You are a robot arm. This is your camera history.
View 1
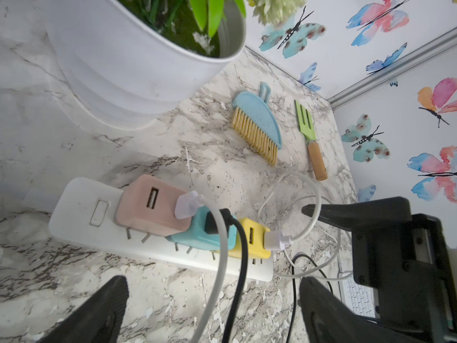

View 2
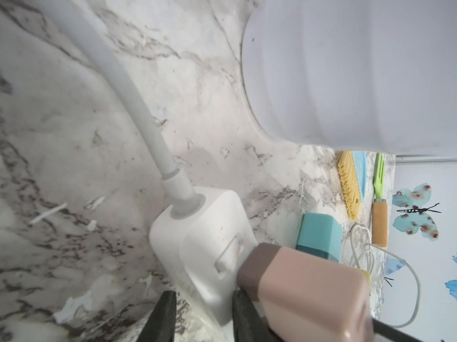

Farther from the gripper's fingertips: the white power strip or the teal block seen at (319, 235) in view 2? teal block
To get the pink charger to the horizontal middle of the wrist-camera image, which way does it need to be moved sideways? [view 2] left
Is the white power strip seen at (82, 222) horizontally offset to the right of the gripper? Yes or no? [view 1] No
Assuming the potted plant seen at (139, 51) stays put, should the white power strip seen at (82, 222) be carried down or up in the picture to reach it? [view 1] up
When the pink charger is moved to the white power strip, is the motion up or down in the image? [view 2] up
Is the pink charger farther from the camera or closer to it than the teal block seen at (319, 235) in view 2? closer
